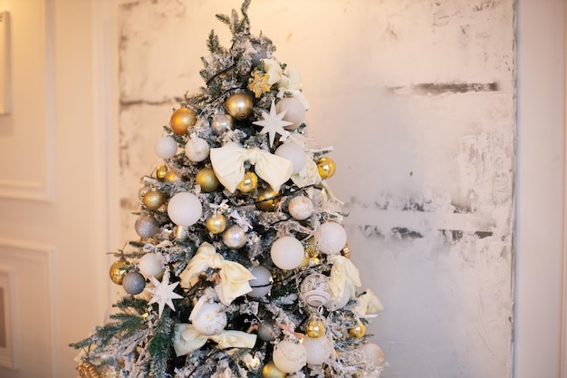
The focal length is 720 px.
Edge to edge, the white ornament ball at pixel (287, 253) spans 0.10 meters.
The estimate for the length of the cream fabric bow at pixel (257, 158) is 0.24 meters.
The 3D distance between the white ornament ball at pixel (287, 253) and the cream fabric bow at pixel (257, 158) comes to 0.29 meters.
